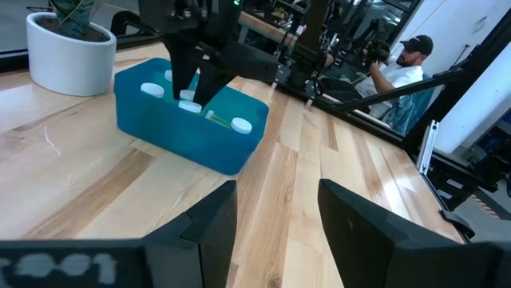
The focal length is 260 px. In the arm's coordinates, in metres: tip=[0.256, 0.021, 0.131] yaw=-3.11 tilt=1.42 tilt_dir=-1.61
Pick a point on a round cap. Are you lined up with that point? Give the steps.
Round cap: pixel (240, 124)
Going straight down, the gripper lands: below the image
Offset right in the image ≈ -0.002 m
Offset up in the image ≈ 0.216 m
Image right, in the arm's axes = (cos(yaw), sin(yaw)) = (cos(-3.11), sin(-3.11)) = (-1.000, -0.032)
Image up, in the arm's axes = (-sin(yaw), cos(yaw)) = (0.032, -1.000)
Move = offset right × image right + offset up × image up = -0.002 × (-1.000, -0.032) + 0.216 × (0.032, -1.000) = (0.009, -0.216) m
New position = tip + move = (0.256, 0.021) + (0.009, -0.216) = (0.265, -0.195) m
Distance to move = √(0.009² + (-0.216)²) = 0.216 m
Lined up (within 0.02 m)? 0.216 ≥ 0.02, so no
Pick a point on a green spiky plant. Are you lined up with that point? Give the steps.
Green spiky plant: pixel (75, 11)
Going straight down, the gripper lands: below the image
Offset right in the image ≈ -0.235 m
Offset up in the image ≈ 0.261 m
Image right, in the arm's axes = (cos(yaw), sin(yaw)) = (cos(-3.11), sin(-3.11)) = (-1.000, -0.032)
Image up, in the arm's axes = (-sin(yaw), cos(yaw)) = (0.032, -1.000)
Move = offset right × image right + offset up × image up = -0.235 × (-1.000, -0.032) + 0.261 × (0.032, -1.000) = (0.243, -0.253) m
New position = tip + move = (0.256, 0.021) + (0.243, -0.253) = (0.499, -0.232) m
Distance to move = √(0.243² + (-0.253)²) = 0.351 m
Lined up (within 0.02 m)? 0.351 ≥ 0.02, so no
